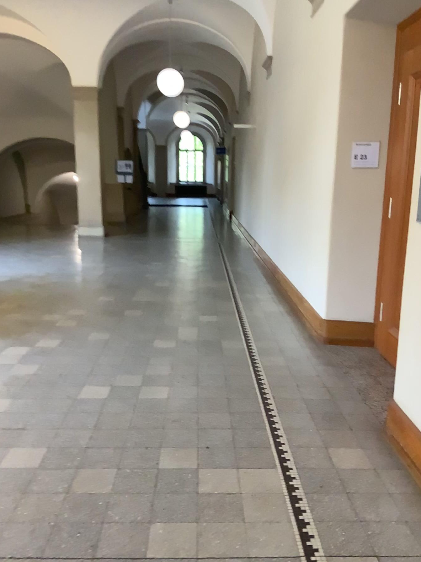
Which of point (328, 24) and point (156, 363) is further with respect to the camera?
point (328, 24)

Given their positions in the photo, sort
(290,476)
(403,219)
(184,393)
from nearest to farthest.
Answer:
(290,476), (184,393), (403,219)

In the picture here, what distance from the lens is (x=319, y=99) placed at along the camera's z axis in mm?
4483

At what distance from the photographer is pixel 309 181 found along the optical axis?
4714 mm

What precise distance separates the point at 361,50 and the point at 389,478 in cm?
322

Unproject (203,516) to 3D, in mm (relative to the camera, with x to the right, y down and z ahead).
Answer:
(-29, 1007, 2155)

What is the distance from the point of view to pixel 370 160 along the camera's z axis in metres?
4.13

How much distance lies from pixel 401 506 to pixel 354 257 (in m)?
2.44

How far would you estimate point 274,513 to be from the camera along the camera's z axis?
7.14 ft

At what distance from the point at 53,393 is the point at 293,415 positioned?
156 cm

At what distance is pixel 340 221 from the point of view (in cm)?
427

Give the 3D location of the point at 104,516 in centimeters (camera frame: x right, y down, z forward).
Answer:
(-45, 100, 215)

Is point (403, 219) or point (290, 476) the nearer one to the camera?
point (290, 476)

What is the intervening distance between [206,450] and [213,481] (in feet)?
0.91

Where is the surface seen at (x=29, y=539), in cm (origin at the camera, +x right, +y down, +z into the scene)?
(-72, 104, 202)

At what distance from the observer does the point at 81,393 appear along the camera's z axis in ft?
10.9

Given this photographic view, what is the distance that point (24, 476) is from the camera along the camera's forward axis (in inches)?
95.2

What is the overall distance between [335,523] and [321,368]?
1770 mm

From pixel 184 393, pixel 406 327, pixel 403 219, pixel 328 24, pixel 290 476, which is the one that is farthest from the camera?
pixel 328 24

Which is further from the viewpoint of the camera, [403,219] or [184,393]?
[403,219]

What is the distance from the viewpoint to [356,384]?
352 centimetres

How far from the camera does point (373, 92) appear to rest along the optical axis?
4.03 m

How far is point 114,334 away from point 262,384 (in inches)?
61.2
